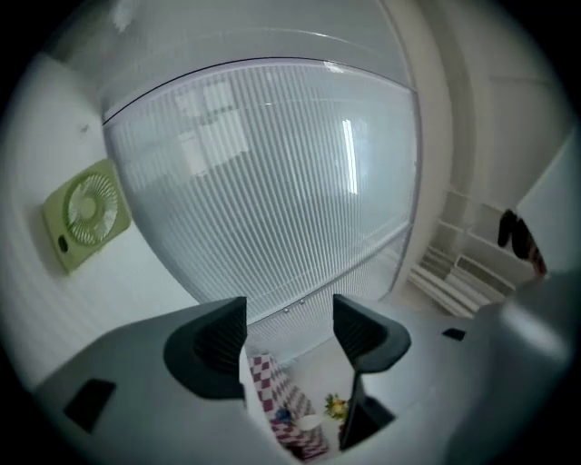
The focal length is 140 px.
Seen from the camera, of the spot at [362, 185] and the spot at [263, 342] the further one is the spot at [263, 342].
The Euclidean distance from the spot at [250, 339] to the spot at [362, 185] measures 111.2 centimeters.
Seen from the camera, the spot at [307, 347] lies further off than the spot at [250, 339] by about 42.5 centimeters.
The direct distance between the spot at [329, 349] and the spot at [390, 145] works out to 193.7 centimeters.
